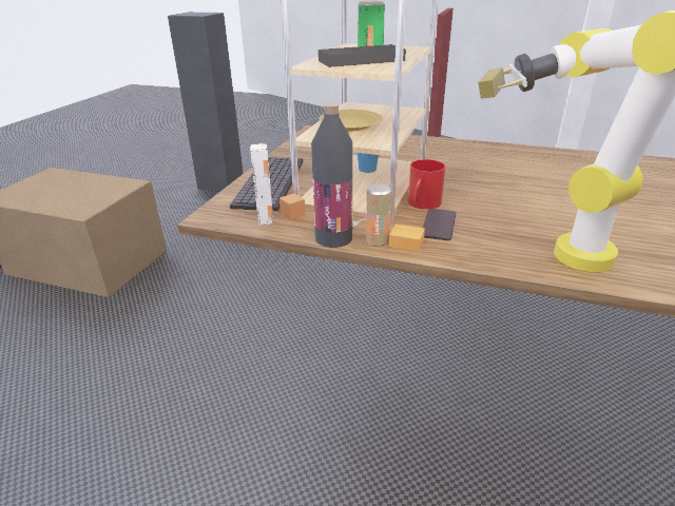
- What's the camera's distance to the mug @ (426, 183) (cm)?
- Approximately 124 centimeters.
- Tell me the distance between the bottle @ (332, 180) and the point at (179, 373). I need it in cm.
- Approximately 132 centimeters.
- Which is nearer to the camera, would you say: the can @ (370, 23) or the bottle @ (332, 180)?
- The bottle.
